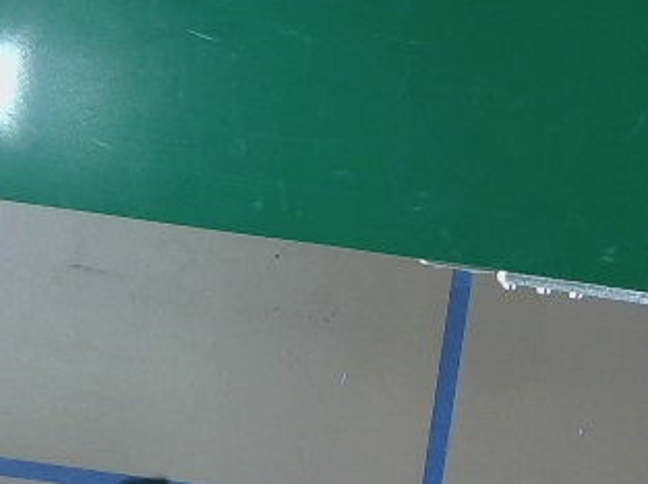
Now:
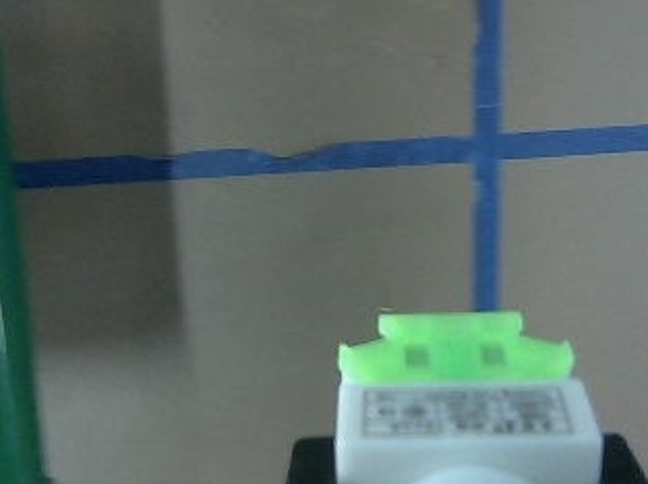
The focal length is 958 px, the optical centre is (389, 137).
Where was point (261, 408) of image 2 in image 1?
out of view
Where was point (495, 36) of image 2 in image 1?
out of view
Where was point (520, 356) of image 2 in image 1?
out of view
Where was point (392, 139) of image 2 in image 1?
out of view
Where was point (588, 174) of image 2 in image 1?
out of view
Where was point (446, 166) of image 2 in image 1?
out of view
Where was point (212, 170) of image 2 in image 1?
out of view
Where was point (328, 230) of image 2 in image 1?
out of view
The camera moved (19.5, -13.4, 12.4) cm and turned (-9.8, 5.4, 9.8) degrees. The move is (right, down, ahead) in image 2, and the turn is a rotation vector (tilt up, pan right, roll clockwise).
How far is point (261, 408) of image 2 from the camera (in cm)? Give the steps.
In image 1: out of view, so can't triangulate
Depth by eye ≈ 36.1 cm
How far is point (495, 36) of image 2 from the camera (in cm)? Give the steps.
In image 1: out of view, so can't triangulate
Depth by eye ≈ 33.2 cm
